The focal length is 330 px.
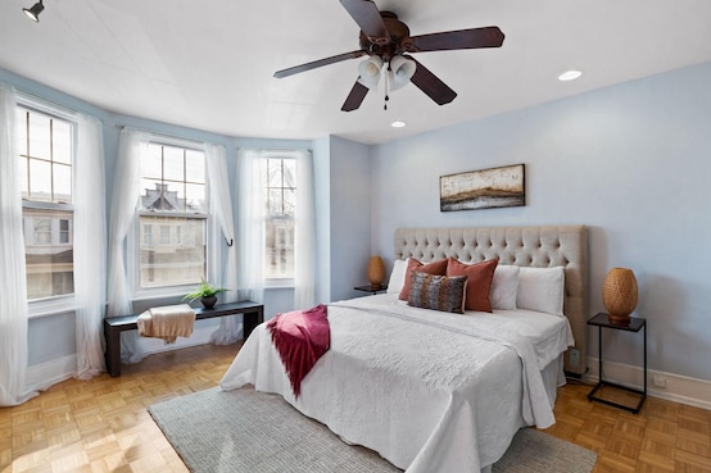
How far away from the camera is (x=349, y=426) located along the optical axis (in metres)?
1.99

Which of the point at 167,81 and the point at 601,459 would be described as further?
the point at 167,81

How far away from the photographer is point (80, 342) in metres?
3.12

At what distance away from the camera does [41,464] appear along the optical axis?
6.24 ft

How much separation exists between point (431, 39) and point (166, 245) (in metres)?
3.57

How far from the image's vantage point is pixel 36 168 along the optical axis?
2.96 metres

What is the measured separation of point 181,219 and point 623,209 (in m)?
4.45

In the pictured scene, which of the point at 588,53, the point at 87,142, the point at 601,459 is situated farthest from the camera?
the point at 87,142

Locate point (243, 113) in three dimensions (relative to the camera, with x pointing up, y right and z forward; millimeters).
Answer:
(1253, -1139, 3419)

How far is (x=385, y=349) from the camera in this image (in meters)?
1.98

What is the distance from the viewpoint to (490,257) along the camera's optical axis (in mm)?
3385

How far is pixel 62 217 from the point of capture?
312 cm

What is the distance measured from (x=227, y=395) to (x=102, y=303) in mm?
1698

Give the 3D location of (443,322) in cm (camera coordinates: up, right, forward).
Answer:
(-61, 63, 238)

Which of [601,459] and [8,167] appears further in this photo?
[8,167]

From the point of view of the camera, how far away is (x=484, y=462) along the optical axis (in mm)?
1618

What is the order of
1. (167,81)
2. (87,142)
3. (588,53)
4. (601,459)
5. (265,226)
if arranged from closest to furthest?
1. (601,459)
2. (588,53)
3. (167,81)
4. (87,142)
5. (265,226)

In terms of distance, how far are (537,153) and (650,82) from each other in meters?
0.92

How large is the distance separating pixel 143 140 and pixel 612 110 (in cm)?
450

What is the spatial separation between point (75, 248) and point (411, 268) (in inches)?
126

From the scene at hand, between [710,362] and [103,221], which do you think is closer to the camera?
[710,362]

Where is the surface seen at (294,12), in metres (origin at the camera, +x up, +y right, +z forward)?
(1.23, -0.33, 1.84)

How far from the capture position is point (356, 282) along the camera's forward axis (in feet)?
14.8
